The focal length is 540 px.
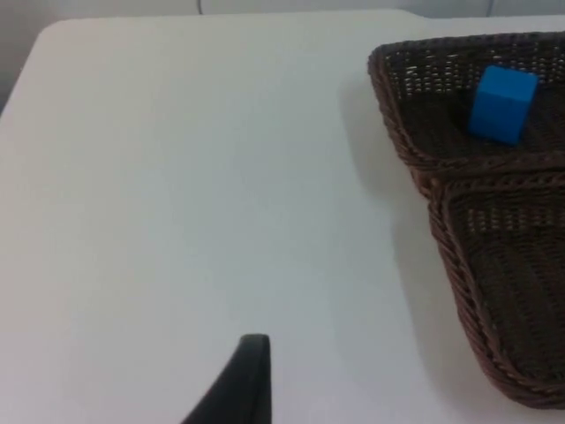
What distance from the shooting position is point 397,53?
565 mm

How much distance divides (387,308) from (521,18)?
1.632ft

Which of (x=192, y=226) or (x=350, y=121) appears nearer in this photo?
(x=192, y=226)

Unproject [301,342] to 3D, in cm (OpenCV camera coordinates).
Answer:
(1.2, 9.5, 42.9)

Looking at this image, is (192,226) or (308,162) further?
(308,162)

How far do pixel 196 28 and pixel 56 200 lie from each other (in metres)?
0.32

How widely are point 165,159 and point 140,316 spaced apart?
18.5cm

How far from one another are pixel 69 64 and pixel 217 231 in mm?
336

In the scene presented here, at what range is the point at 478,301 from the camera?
1.251 feet

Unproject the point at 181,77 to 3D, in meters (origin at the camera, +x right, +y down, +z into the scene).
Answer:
(-0.126, -0.174, 0.655)

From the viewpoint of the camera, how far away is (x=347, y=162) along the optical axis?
558mm

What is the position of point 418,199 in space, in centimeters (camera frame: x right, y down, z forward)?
(12.7, -2.2, 52.3)

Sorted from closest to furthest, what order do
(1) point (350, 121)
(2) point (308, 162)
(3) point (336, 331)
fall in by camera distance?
(3) point (336, 331)
(2) point (308, 162)
(1) point (350, 121)

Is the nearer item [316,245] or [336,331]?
[336,331]

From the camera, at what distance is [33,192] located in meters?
0.54

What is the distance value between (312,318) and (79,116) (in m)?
0.36

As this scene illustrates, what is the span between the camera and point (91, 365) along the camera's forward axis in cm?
42.0

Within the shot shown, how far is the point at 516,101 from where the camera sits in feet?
1.67

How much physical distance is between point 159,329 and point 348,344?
0.498 ft

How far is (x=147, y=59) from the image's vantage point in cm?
68.0

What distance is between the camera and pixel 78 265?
48.0 centimetres

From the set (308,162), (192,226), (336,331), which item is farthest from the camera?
(308,162)

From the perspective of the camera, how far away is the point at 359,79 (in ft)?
2.12
